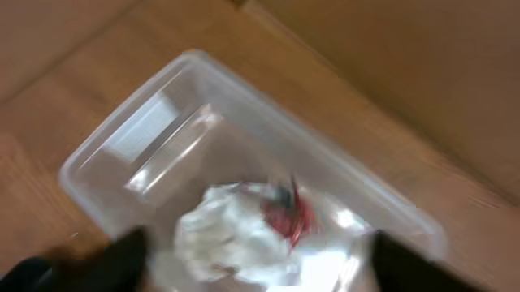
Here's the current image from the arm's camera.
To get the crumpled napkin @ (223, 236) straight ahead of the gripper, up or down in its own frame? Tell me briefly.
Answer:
It's down in the gripper's frame.
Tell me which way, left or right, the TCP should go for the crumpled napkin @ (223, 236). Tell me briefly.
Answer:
It's left for the crumpled napkin @ (223, 236).
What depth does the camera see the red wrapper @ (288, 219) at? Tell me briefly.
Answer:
About 32.4 cm.
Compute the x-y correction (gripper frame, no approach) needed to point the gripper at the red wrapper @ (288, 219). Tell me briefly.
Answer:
You'd move 3.4 cm to the right and 15.0 cm down.
